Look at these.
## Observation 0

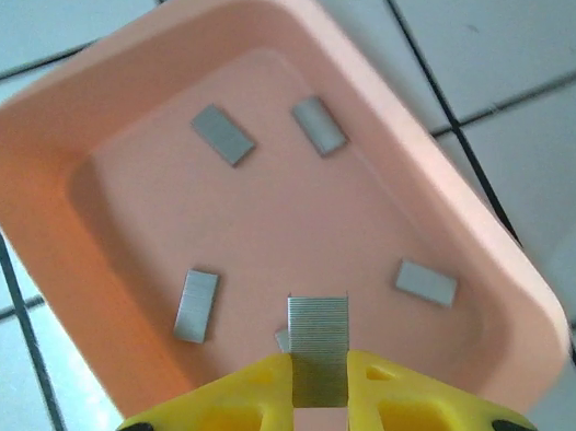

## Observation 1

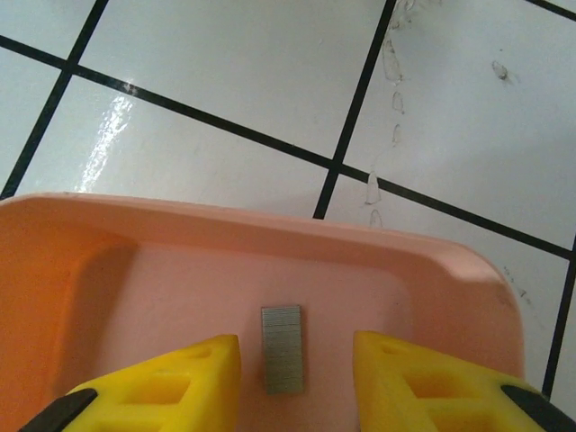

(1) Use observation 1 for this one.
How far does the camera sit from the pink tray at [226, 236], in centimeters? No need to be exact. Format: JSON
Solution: {"estimate_cm": 10}
